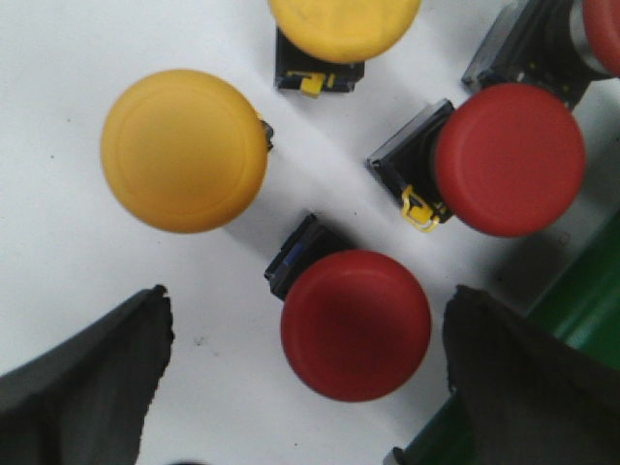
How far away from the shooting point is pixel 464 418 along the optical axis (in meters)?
0.134

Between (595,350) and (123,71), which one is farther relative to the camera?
(123,71)

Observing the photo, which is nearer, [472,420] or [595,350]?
[472,420]

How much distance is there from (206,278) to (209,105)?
9.6 centimetres

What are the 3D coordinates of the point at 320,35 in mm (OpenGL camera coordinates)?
(2, 41, -111)

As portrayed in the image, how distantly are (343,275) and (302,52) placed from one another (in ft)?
0.240

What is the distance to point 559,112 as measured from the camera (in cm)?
11.8

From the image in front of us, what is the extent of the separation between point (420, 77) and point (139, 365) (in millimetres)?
147

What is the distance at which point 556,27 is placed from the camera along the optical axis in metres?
0.140

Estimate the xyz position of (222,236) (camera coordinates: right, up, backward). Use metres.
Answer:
(-0.035, -0.010, -0.187)

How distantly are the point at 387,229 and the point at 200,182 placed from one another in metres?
0.102

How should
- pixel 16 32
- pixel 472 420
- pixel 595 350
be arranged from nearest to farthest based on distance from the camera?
pixel 472 420
pixel 595 350
pixel 16 32

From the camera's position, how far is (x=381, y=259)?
0.119 meters

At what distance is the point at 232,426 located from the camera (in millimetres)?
194

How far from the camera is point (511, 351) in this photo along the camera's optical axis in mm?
89

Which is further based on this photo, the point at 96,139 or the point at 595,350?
the point at 96,139

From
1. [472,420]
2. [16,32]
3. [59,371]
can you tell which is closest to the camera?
[59,371]

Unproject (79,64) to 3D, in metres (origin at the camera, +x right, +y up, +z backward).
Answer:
(-0.085, 0.054, -0.176)

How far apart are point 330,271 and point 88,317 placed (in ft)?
0.382

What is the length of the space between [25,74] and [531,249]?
208 mm

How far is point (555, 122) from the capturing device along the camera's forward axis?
118 mm

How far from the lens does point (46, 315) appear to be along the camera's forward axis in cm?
18.3

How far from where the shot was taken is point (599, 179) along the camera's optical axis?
0.199 metres
